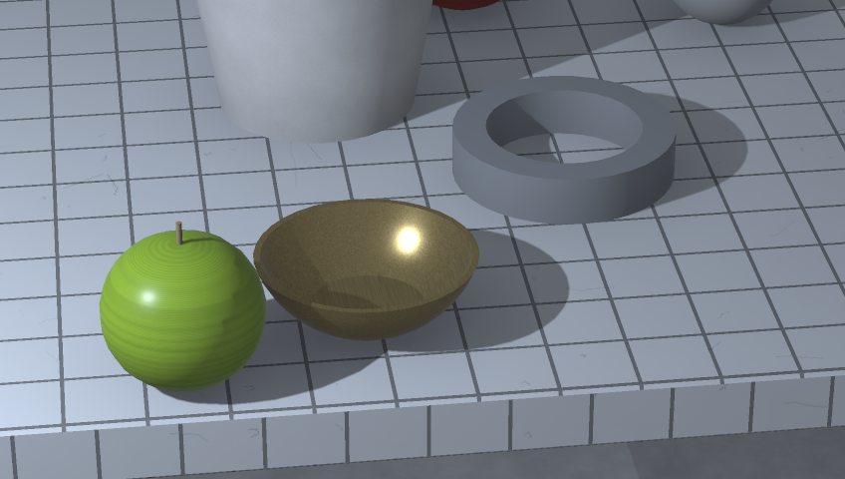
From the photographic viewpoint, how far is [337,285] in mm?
1310

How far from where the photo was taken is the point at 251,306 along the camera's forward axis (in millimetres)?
1218

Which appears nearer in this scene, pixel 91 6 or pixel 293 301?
pixel 293 301

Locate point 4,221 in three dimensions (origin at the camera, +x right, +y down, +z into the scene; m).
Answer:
(-0.198, -0.009, 1.371)

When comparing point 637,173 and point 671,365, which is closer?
point 671,365

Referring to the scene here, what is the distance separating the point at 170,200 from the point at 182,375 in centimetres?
19.1

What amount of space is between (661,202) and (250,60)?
8.36 inches

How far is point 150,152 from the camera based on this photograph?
1.430 m

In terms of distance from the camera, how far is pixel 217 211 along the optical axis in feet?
4.523

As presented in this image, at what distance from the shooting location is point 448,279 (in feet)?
4.254

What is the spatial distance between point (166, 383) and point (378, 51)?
262mm

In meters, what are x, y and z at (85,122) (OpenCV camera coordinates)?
(-0.170, -0.059, 1.458)

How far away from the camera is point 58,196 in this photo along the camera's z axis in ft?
4.566

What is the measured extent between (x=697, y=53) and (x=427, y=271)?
28.1 cm

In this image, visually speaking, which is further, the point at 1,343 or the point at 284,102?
the point at 284,102

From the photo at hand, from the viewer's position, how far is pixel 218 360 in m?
1.213

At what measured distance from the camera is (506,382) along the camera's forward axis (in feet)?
4.092

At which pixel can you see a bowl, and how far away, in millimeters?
[366, 265], 1320 millimeters
